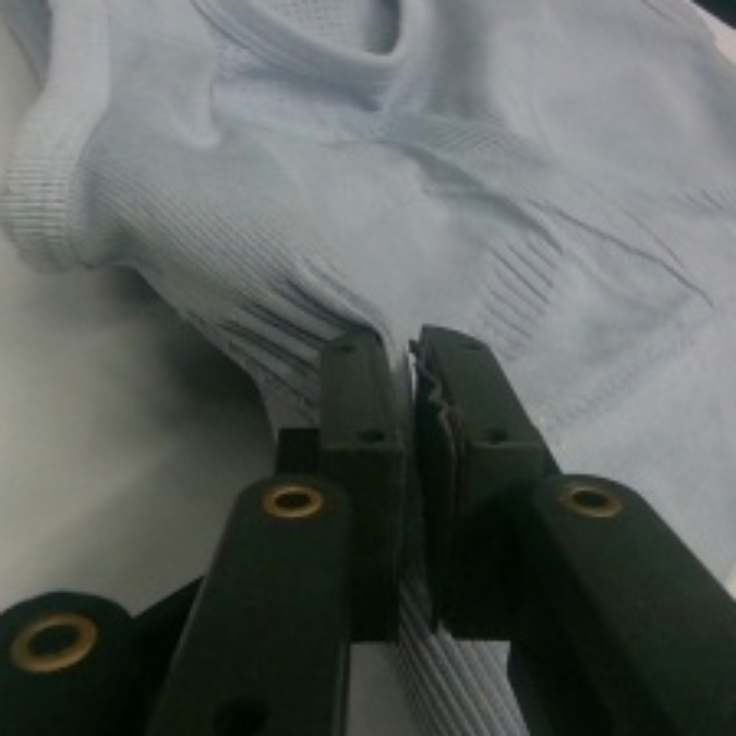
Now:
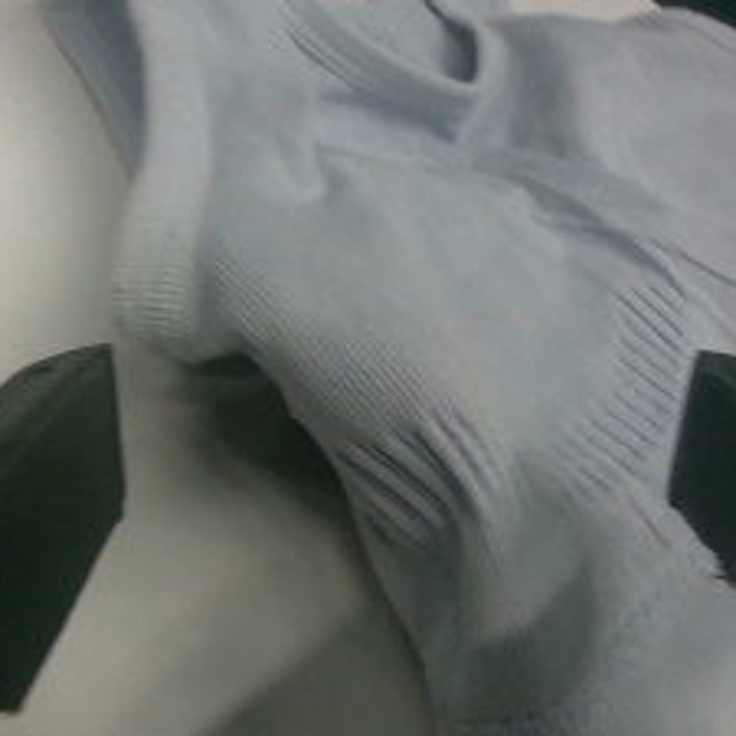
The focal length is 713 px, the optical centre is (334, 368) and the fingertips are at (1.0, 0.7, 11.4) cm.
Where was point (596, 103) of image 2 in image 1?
[508, 60]
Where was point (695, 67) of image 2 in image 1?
[616, 24]
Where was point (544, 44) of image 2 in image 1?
[464, 4]
